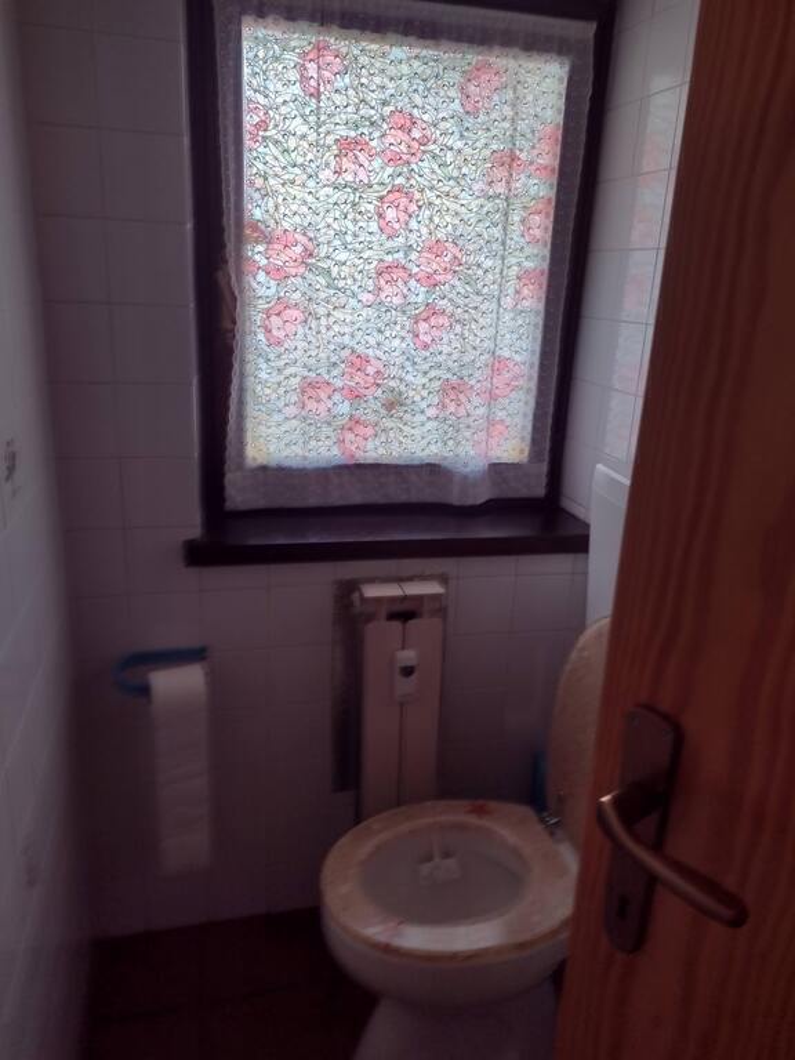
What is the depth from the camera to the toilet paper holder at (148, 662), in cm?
156.6
